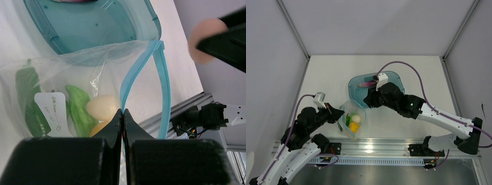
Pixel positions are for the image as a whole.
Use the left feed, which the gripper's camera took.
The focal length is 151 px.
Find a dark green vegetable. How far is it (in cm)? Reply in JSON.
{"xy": [26, 97], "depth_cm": 28.3}
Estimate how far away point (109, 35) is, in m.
0.46
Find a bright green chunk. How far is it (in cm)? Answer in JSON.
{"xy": [78, 110], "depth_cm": 28.0}
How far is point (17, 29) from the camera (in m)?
0.31
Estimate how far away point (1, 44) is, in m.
0.28
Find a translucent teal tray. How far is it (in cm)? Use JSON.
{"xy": [96, 31], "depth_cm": 43.1}
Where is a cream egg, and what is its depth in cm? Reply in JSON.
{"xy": [102, 108], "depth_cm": 27.5}
